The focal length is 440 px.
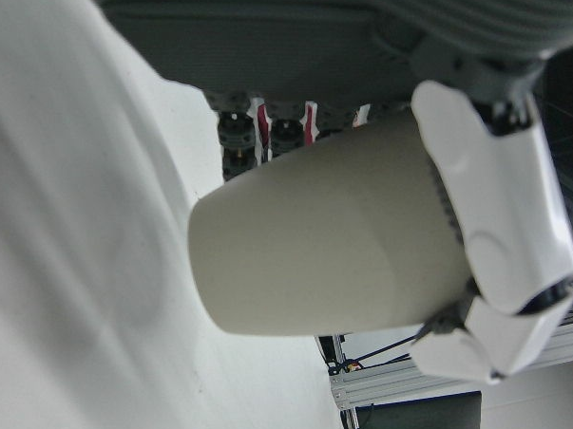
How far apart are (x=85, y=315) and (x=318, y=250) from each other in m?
0.091

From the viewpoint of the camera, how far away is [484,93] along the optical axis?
0.247 ft

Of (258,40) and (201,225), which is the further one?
(201,225)

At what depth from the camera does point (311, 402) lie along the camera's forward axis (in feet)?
2.166

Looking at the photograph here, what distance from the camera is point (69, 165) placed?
0.161 meters

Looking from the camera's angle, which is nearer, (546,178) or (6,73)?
(546,178)

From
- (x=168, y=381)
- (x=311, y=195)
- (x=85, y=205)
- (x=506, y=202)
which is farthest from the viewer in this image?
(x=168, y=381)

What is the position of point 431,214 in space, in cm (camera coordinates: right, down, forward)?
(3.5, 0.0, 10.7)

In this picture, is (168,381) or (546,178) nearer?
(546,178)

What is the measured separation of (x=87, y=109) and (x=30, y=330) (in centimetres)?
9.5

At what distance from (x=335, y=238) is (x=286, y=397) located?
415 mm

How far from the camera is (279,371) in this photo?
0.473 meters

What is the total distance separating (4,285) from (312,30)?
105mm

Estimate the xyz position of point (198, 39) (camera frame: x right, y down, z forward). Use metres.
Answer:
(-0.018, -0.036, 0.089)

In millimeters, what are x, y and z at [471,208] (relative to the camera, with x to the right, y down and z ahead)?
(36, -1, 87)

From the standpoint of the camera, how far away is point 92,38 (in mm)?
197

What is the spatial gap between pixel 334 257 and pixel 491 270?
0.128 feet

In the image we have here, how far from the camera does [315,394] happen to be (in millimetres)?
712

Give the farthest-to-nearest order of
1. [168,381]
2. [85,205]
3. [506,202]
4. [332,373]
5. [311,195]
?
[332,373], [168,381], [85,205], [311,195], [506,202]

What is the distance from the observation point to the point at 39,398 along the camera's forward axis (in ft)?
0.410

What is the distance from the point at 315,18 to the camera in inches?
3.16

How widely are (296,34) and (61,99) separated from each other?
0.117m

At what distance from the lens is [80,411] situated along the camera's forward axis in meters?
0.141
